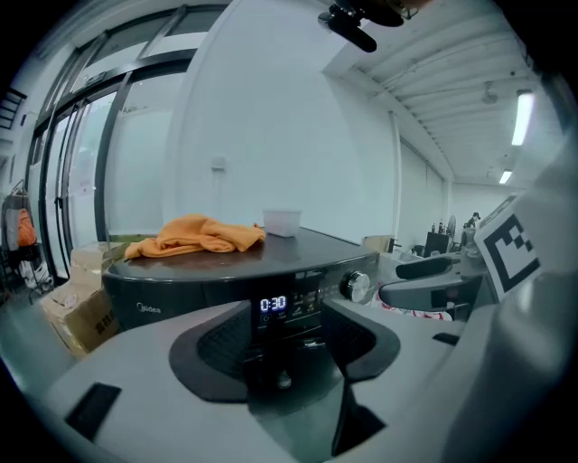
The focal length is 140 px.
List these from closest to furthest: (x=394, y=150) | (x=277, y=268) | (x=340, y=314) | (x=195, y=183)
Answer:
(x=340, y=314), (x=277, y=268), (x=195, y=183), (x=394, y=150)

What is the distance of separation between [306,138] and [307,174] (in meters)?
0.30

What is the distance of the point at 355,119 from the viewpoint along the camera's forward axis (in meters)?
1.08

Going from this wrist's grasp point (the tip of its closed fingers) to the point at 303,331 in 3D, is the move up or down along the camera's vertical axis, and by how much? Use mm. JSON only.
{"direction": "down", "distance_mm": 137}

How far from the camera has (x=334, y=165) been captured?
107.0cm

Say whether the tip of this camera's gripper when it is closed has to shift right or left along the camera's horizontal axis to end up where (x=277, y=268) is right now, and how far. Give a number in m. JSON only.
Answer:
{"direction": "left", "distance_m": 0.026}

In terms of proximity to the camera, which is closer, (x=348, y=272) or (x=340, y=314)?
(x=340, y=314)

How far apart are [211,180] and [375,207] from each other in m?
1.53

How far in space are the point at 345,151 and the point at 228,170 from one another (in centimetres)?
101.1

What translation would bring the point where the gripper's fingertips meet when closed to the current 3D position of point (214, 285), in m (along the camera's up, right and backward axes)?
(-0.019, -0.111, -0.058)

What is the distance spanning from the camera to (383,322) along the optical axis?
2.46 inches

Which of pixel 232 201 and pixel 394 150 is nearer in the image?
pixel 232 201

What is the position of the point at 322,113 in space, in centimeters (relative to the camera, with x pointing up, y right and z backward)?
(104.2, 29.6, -95.3)

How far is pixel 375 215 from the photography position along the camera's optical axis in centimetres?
134.3

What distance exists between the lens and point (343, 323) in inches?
3.05

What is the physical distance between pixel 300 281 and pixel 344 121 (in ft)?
4.90

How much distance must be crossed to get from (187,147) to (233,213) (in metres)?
0.56

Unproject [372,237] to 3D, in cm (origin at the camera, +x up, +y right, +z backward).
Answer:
(-5.2, 91.4, -135.9)

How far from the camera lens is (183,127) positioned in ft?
2.13

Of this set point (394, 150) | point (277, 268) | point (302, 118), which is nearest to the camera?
point (277, 268)

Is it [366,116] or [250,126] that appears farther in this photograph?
[366,116]

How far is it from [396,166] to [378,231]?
2.926 feet

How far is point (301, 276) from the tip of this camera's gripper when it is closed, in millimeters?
106

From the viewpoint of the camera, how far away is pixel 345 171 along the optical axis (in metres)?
1.12

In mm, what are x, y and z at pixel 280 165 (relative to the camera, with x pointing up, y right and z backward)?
(487, -61, -924)

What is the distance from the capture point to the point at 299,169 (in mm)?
975

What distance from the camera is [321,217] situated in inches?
43.60
